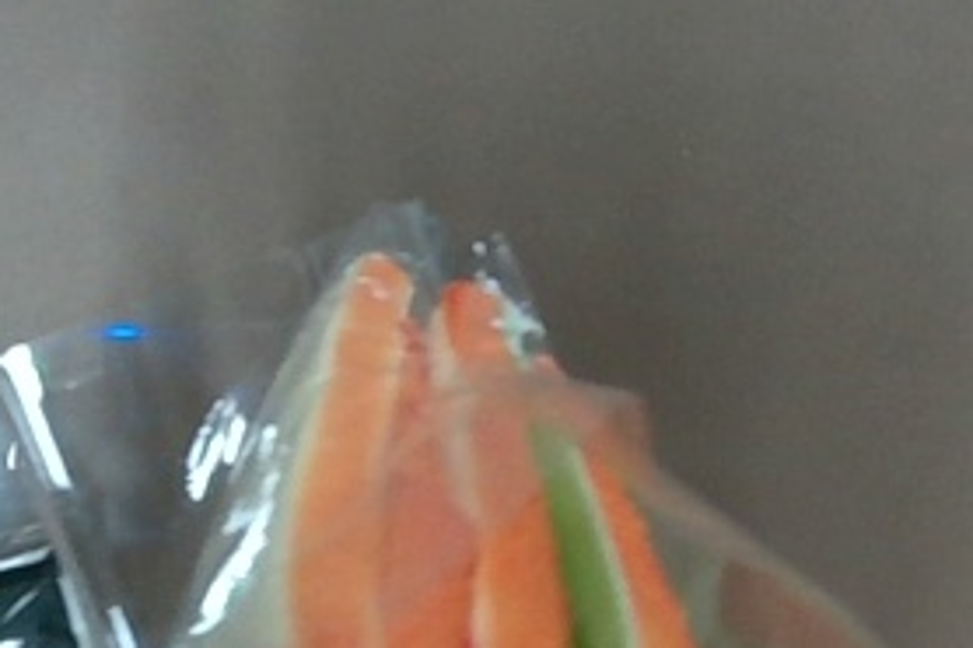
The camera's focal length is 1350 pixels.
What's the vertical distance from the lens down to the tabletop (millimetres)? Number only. 379
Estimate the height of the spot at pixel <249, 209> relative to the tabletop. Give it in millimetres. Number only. 0
